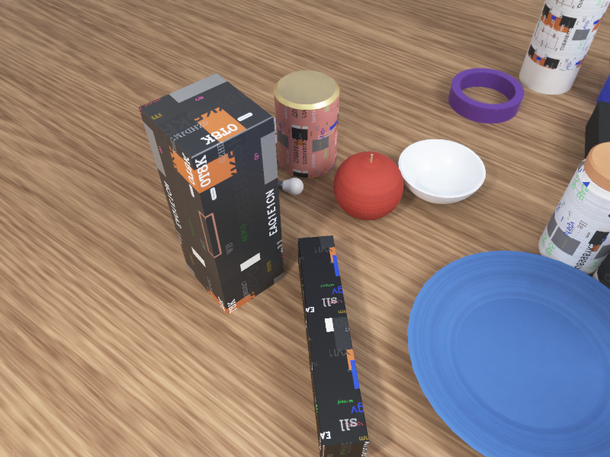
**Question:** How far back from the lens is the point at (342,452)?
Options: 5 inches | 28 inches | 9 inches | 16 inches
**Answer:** 16 inches

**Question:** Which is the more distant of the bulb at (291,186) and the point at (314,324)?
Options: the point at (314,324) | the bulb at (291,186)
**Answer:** the bulb at (291,186)

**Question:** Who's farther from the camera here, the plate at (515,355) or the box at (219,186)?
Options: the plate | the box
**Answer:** the plate

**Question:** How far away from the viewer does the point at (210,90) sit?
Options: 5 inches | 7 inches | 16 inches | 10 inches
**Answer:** 16 inches

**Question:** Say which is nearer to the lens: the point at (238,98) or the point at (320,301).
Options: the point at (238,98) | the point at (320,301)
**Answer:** the point at (238,98)

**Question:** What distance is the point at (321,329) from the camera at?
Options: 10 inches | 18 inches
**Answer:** 18 inches

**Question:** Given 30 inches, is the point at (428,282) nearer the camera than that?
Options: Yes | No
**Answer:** Yes

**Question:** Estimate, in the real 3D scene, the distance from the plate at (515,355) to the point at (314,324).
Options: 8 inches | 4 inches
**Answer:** 8 inches

